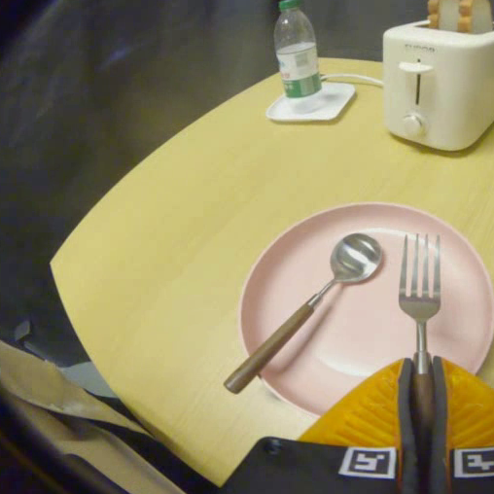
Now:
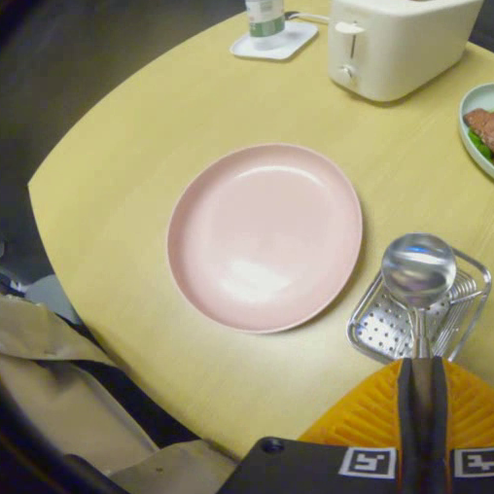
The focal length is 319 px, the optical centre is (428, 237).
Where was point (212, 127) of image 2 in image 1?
[270, 195]
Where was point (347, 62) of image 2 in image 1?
[413, 109]
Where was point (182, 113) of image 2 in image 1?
[228, 182]
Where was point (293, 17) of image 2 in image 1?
[323, 78]
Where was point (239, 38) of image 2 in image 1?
[274, 101]
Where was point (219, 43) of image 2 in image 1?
[249, 111]
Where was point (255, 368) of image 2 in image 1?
hidden
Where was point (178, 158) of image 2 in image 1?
[235, 229]
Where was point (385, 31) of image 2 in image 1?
[453, 67]
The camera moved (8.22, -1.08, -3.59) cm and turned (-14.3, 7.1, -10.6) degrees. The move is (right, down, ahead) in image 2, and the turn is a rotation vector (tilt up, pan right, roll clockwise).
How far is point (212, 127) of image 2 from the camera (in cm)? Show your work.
Same point in image 1: (270, 195)
Lens distortion: too large to triangulate
Depth by eye: about 34.9 cm
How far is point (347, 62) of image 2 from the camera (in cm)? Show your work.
Same point in image 1: (413, 109)
Lens distortion: too large to triangulate
Depth by eye: about 34.0 cm
